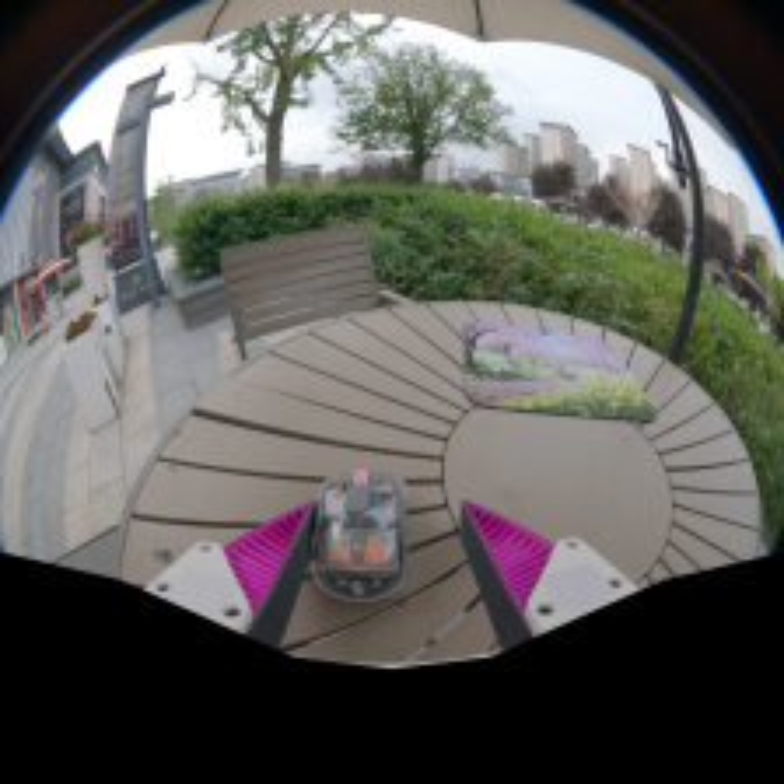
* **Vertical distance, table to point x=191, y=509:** 0.000 m
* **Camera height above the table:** 0.198 m
